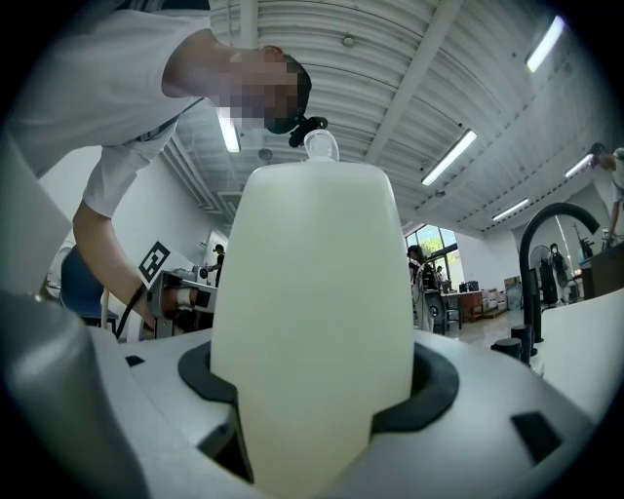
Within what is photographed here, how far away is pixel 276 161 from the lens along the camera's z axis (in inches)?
89.50

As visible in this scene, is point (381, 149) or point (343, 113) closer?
point (343, 113)

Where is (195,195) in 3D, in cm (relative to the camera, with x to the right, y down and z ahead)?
(-237.8, -109.2, 242.1)

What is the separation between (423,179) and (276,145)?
2434 mm

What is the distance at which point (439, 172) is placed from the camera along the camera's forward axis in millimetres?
1725

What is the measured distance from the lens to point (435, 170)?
1708 millimetres

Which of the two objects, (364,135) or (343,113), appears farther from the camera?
(364,135)

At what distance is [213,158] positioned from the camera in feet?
6.84

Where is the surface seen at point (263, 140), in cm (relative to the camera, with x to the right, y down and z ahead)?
(-72.3, -159.3, 181.8)

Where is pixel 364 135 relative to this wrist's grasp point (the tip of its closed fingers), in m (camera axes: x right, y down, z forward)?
(0.742, -1.685, 1.644)

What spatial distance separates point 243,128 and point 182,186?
1712 millimetres

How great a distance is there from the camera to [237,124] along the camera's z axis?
1.58 metres

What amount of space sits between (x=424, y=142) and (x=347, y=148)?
47.93 inches

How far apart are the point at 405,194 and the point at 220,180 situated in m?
3.93

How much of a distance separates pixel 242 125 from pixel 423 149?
275.8 cm

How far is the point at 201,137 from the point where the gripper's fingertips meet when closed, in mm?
2977

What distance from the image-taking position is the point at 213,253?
3.59 m

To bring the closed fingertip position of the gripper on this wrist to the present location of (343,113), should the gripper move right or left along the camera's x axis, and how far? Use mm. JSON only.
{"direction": "right", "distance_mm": 400}

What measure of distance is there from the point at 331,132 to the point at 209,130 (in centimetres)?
184.2

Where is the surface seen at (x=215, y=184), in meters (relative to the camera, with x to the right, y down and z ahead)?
(-2.096, -1.397, 2.699)

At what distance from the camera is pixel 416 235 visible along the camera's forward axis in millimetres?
7204

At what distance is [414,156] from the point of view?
189.9 centimetres

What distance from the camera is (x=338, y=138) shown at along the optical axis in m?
1.84
